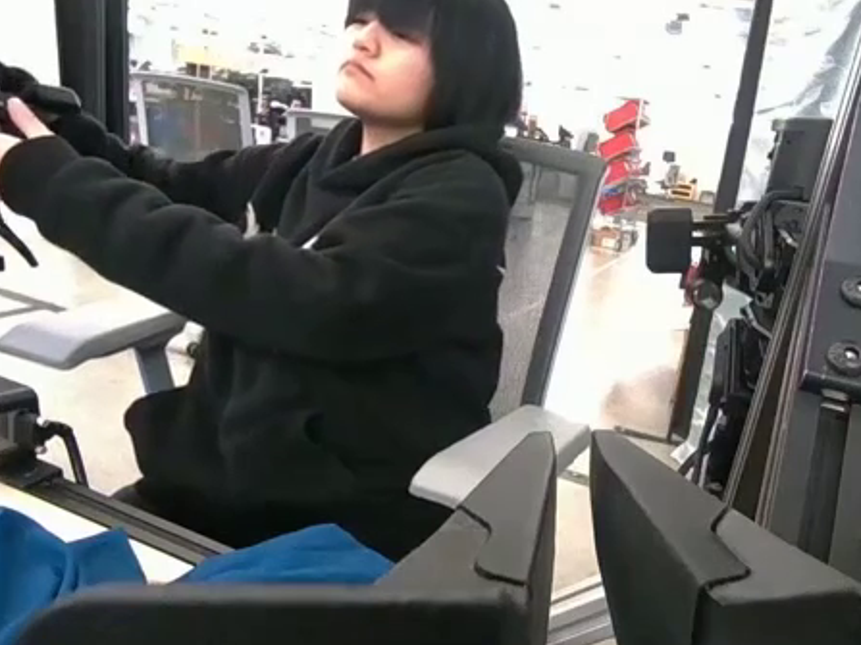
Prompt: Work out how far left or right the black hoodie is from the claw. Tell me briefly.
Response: Roughly 140 mm to the left.

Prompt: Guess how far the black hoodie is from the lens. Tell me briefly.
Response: Looks like 453 mm.

